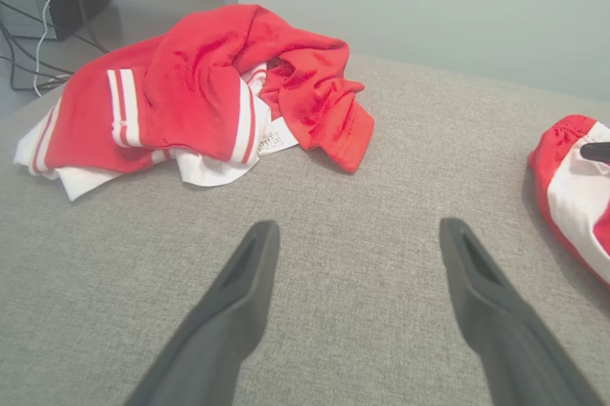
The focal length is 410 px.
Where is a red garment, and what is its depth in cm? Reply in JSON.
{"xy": [162, 96], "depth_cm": 26.3}
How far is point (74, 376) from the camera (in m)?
0.17
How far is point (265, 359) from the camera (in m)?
0.18
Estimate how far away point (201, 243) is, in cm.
22.5
